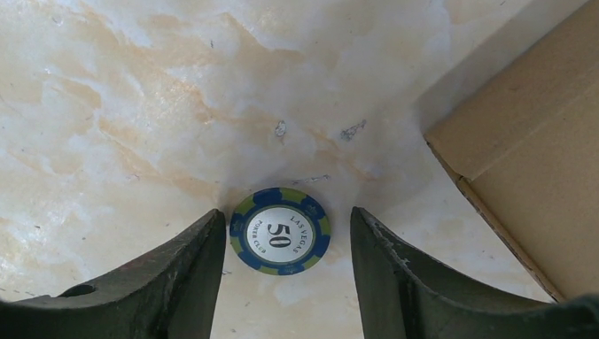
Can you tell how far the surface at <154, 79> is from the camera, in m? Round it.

Somewhere near 0.13 m.

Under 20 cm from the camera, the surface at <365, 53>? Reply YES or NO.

YES.

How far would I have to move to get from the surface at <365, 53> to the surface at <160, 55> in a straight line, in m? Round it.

It's about 0.07 m.

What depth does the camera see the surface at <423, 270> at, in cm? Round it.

Close to 9 cm.

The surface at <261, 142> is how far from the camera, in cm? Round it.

Around 14 cm.

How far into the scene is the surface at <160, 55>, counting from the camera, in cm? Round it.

I'd say 13 cm.

